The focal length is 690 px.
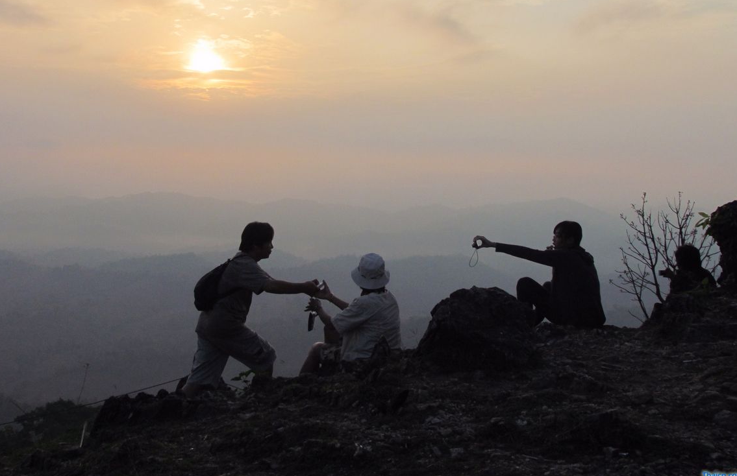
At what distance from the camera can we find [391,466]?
492 cm

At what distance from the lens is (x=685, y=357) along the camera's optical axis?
743 cm

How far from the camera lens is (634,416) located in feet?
17.9

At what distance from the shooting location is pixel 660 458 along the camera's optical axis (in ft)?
15.1

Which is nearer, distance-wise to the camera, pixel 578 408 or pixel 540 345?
pixel 578 408

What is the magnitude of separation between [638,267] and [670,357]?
8135 millimetres

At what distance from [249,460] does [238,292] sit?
9.04ft

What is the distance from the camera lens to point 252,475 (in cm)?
507

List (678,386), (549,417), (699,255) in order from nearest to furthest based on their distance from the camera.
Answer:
(549,417) < (678,386) < (699,255)

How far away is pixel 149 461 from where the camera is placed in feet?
17.8

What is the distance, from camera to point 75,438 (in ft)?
24.4

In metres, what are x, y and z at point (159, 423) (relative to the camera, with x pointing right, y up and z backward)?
(-2.02, -1.79, -6.70)

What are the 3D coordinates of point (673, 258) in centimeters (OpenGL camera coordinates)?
(581, -39, -1330)

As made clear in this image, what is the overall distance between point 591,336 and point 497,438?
396 cm

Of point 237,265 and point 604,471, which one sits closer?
point 604,471

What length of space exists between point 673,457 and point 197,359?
5.30 metres

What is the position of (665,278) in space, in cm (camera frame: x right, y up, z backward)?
(469, -64, -1102)

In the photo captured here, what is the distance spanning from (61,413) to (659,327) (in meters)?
15.4

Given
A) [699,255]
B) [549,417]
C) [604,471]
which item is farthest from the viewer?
[699,255]

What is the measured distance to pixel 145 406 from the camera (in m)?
6.89

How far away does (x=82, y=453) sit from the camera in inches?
244

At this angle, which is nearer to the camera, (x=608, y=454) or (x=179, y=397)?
(x=608, y=454)

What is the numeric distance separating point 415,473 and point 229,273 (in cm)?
364
